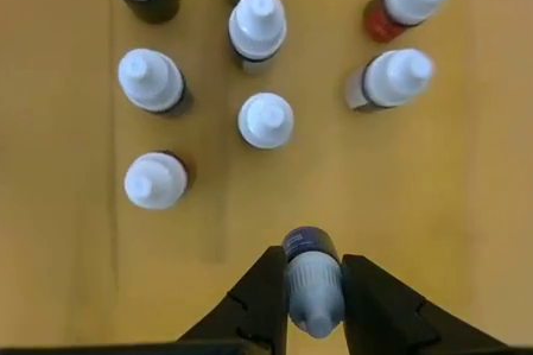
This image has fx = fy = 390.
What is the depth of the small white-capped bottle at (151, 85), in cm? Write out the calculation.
Actual size ≈ 1.7 cm
Edges: (129, 100), (178, 68)
Size in pixels = √((178 − 129)² + (100 − 68)²) = 59 px
Distance = focal length × actual size ÷ size in pixels = 390 × 1.7 ÷ 59 = 11.2 cm
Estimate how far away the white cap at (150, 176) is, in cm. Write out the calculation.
Actual size ≈ 1.7 cm
Edges: (135, 161), (175, 201)
Size in pixels = √((175 − 135)² + (201 − 161)²) = 57 px
Distance = focal length × actual size ÷ size in pixels = 390 × 1.7 ÷ 57 = 11.6 cm
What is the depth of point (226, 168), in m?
0.16
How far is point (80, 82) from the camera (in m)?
0.14
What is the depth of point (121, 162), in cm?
15.1
